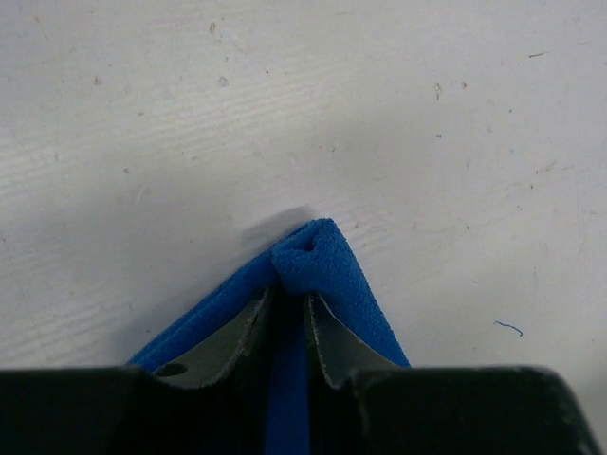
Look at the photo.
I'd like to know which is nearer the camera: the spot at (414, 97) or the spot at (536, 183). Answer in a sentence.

The spot at (414, 97) is closer.

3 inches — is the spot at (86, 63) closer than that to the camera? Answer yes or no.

No.

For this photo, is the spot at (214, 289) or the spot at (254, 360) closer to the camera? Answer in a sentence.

The spot at (254, 360) is nearer.

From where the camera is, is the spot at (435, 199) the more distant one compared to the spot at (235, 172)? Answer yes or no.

Yes.

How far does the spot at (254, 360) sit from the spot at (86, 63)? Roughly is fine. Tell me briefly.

approx 4 inches

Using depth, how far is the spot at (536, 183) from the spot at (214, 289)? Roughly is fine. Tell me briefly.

7 inches

